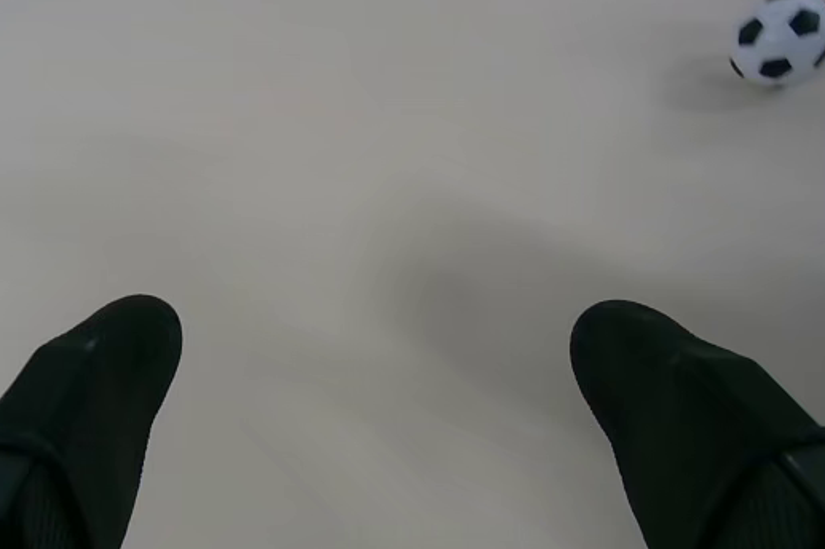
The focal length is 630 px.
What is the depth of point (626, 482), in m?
0.086
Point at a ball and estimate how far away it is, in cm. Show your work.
Pixel: (784, 37)
Endpoints: (754, 12), (817, 68)
Apparent size = √((817 - 754)² + (68 - 12)²) = 84 px
True size ≈ 2.2 cm
Depth = focal length · true size / apparent size = 630 · 2.2 / 84 = 16.5 cm
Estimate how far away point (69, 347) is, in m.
0.076
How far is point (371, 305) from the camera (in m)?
0.165
